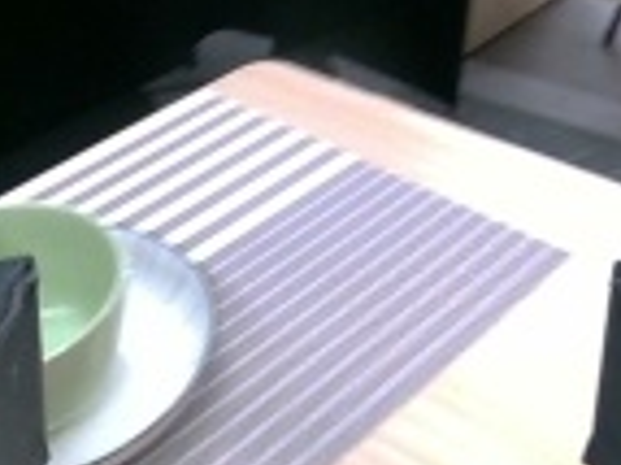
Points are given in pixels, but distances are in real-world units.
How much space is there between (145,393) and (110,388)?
0.018 metres

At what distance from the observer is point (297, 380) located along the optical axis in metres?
0.443

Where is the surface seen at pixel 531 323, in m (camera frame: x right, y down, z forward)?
(0.106, 0.044, 0.464)

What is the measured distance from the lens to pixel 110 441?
1.297 ft

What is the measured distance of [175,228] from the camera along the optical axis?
549 mm

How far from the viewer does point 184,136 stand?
63.1 cm

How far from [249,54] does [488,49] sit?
0.544 metres

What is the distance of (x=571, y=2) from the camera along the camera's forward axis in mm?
2254

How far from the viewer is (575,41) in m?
2.101

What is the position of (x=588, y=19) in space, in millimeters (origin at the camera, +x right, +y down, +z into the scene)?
(616, -475, 2181)

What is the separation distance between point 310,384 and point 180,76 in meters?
1.454

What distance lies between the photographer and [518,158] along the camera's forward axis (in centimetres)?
58.1

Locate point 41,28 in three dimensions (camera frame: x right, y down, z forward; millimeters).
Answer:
(-434, -327, 1494)

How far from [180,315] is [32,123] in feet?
3.971

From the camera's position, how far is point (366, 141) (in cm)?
61.0

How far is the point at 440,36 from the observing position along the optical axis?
1.574m
